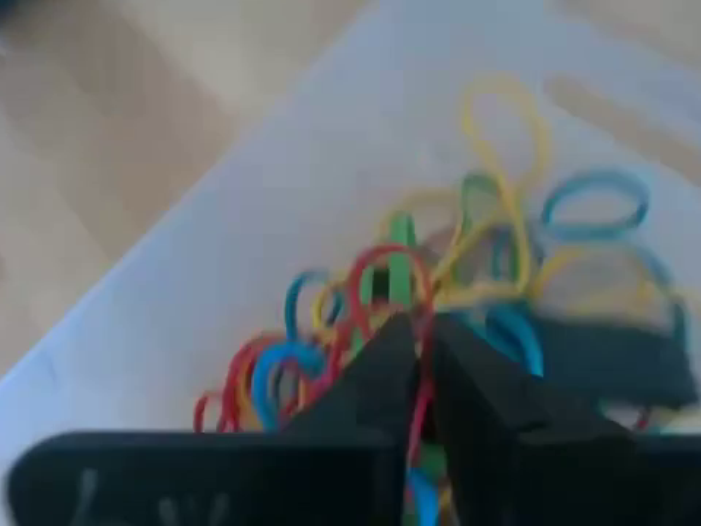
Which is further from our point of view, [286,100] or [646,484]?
[286,100]

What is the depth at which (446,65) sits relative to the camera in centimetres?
21.5

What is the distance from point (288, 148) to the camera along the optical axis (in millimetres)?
229

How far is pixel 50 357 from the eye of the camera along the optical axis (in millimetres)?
232

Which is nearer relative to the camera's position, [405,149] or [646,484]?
[646,484]

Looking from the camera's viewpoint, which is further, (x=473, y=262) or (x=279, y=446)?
(x=473, y=262)

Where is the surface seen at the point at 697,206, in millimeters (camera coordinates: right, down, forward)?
(121, -20, 158)

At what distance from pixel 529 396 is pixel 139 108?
277 mm

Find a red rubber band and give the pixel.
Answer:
[421, 411]

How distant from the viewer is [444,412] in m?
0.092

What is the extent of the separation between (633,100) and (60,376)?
0.275m

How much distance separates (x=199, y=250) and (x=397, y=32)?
0.468 feet

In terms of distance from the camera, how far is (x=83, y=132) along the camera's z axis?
0.934 feet

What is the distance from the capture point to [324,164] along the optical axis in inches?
8.60

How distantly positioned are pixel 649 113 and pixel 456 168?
76 millimetres

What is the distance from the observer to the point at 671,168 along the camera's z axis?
165mm

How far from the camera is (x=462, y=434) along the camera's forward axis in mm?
80

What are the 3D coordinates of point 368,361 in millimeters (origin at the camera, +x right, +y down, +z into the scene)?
(3, 16, 76)
